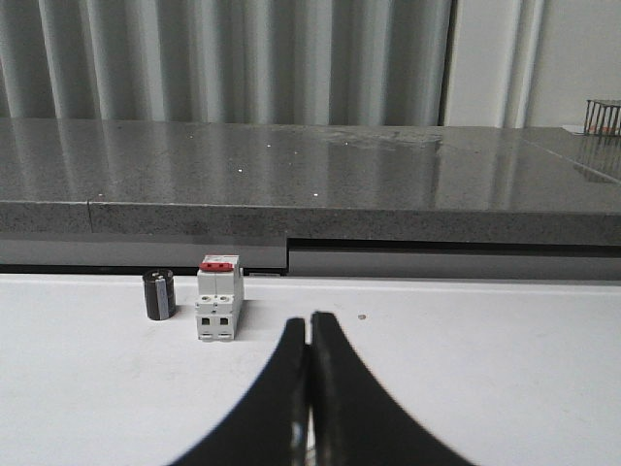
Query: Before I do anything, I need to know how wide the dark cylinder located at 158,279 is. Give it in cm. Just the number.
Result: 2.8
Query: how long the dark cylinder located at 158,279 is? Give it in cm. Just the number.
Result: 5.1
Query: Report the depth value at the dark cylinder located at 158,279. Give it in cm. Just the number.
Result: 47.7
